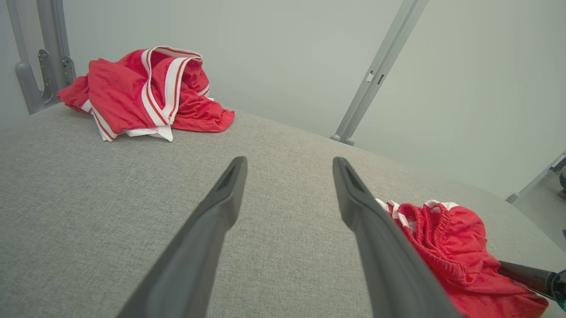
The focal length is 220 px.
The spot at pixel 273,38 appears at a camera distance of 24.9 in.
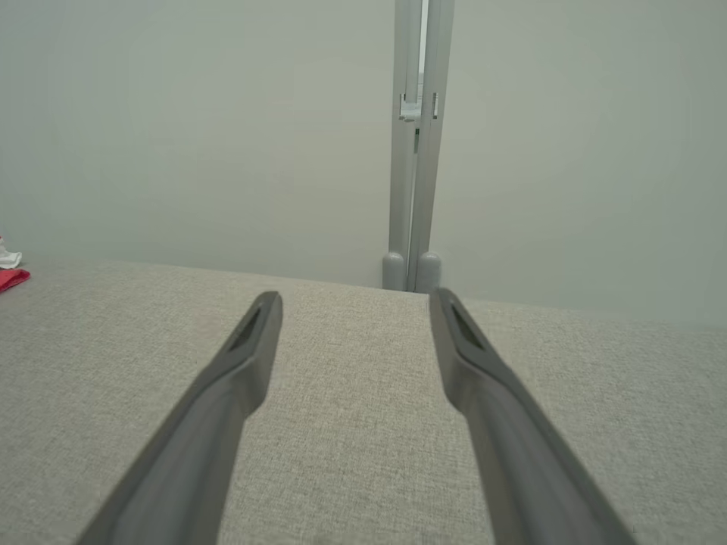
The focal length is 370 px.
The spot at pixel 429,278 appears at a camera distance of 25.5 in.
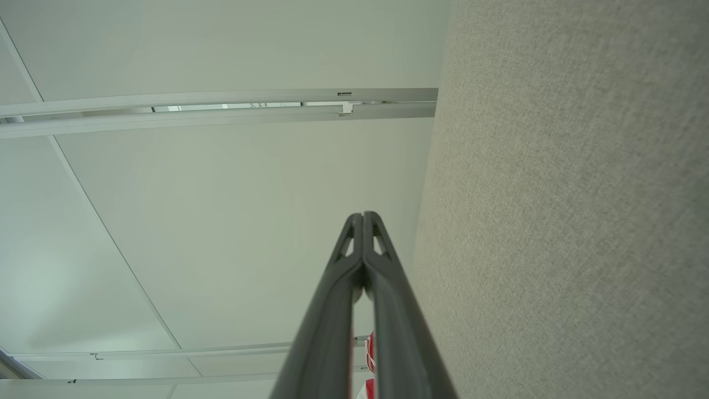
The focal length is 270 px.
The spot at pixel 581,144 appears at a camera distance of 5.4 in.
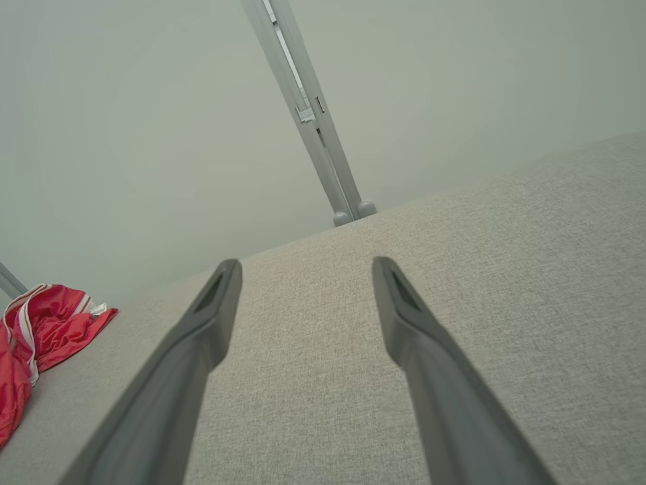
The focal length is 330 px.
The spot at pixel 86,207 appears at a camera distance of 30.3 in.
